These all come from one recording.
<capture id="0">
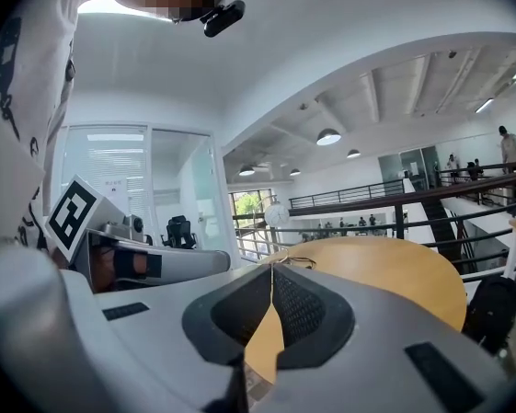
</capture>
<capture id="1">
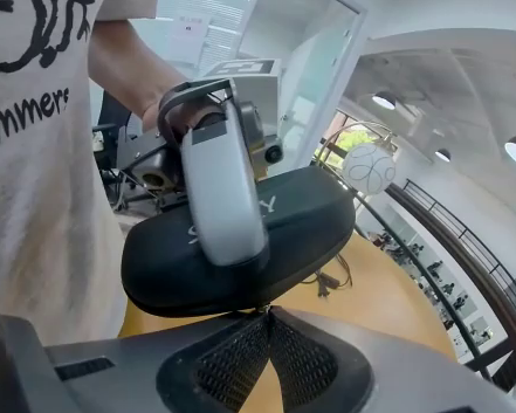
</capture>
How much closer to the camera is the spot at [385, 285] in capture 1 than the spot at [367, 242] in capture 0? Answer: 0.8 ft
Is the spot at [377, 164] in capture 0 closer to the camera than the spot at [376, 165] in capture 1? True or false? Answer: False
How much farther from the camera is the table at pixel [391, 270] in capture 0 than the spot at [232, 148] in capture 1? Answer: 1.1 ft
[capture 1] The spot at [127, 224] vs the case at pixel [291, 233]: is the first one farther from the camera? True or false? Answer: True
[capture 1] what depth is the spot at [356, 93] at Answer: 11.8 ft
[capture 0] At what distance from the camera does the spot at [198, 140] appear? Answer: 6.9 ft
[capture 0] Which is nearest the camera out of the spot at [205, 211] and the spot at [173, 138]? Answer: The spot at [173, 138]
